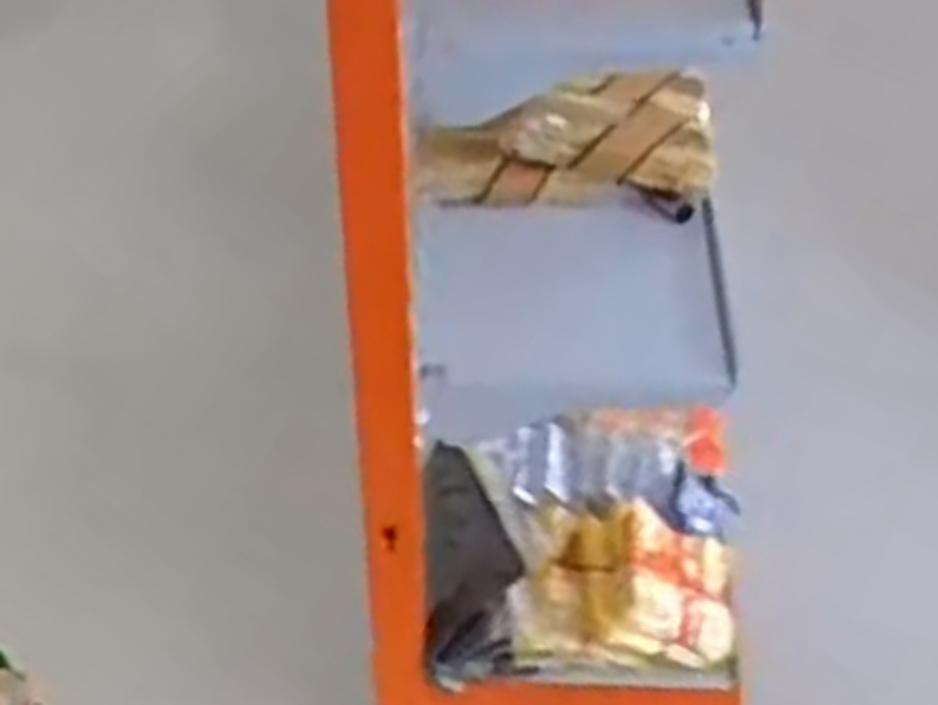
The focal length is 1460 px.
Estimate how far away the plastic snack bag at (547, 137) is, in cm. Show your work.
Edge pixels: (414, 144), (714, 144)
Real size ~ 30.5 cm
Size in the image = 714 - 414 = 300 px
Distance = focal length * real size / size in the image = 1460 * 30.5 / 300 = 148.4 cm
